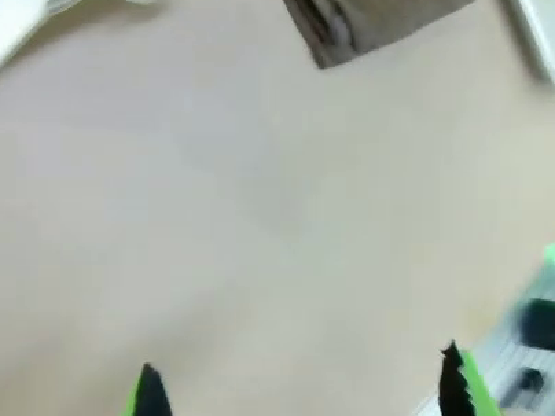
Q1. Checking: how far is the spot at [78, 374] from my camera right now, in m?
A1. 0.238 metres

Q2. I'd like the distance from the camera to the spot at [375, 14]. (in m)
A2. 0.319 metres

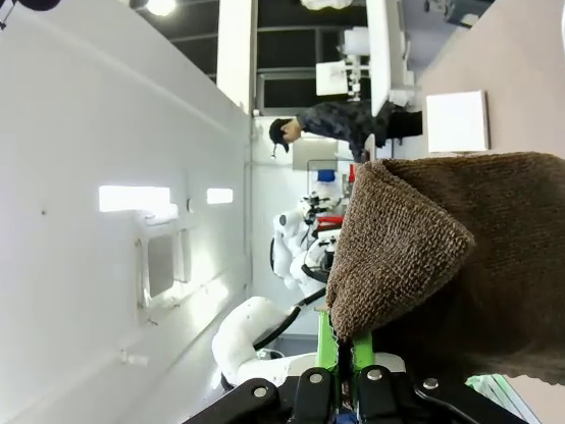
Q3. Checking: how far is the spot at [108, 262] from my camera right now, in m?
A3. 2.362 metres

Q4. I'd like the distance from the camera to the spot at [122, 277]. (in m)
A4. 2.522 metres

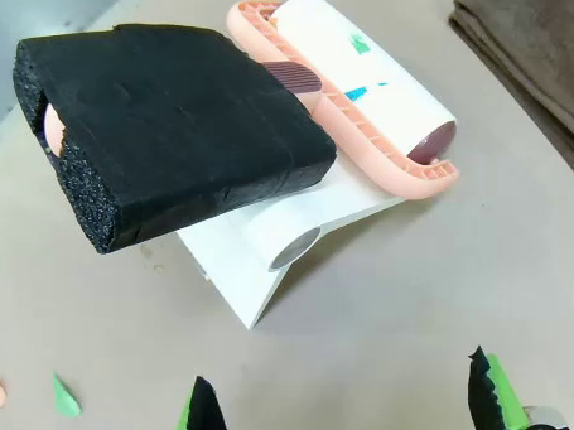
Q5. Checking: how far is the spot at [502, 339] from my camera right now, in m?
A5. 0.214 metres

Q6. I'd like the distance from the camera to the spot at [324, 402]. (in m)
A6. 0.228 metres

